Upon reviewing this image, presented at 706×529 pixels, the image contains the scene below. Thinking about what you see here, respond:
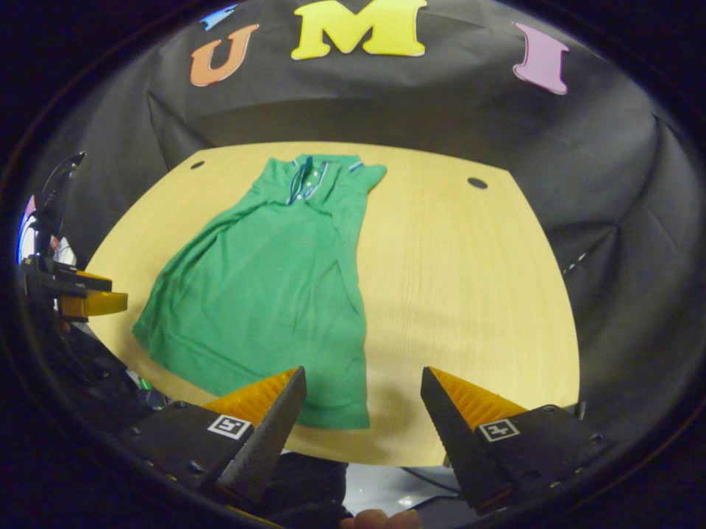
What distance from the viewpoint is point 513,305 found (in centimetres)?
28.0

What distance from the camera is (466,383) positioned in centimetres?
10.7

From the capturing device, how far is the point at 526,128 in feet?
1.28

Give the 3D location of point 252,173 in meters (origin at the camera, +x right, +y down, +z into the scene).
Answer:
(-0.256, -0.262, 0.517)

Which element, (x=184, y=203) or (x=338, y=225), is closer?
(x=338, y=225)

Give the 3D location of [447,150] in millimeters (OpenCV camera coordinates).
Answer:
(268, -379, 573)

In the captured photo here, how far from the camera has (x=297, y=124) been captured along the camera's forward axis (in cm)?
57.9

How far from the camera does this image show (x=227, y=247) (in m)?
0.34

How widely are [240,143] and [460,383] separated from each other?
91.3 centimetres

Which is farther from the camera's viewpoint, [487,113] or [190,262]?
[487,113]

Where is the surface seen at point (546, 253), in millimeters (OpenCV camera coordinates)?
(376, -27, 346)

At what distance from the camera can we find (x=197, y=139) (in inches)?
25.24

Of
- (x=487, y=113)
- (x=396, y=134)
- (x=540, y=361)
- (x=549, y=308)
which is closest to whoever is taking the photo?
(x=540, y=361)

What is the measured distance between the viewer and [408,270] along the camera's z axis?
1.066ft

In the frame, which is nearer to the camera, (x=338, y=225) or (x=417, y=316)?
(x=417, y=316)

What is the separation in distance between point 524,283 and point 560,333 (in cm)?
11.4

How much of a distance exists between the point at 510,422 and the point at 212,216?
52.3 centimetres

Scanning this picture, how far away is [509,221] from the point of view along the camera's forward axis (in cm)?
40.5

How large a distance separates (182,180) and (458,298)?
780 millimetres

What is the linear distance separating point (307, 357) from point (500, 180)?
0.66 metres

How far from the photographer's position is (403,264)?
331 mm

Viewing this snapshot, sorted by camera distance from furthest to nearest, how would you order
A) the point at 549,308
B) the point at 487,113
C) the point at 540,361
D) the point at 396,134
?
the point at 396,134 → the point at 487,113 → the point at 549,308 → the point at 540,361

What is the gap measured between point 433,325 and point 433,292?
0.177ft
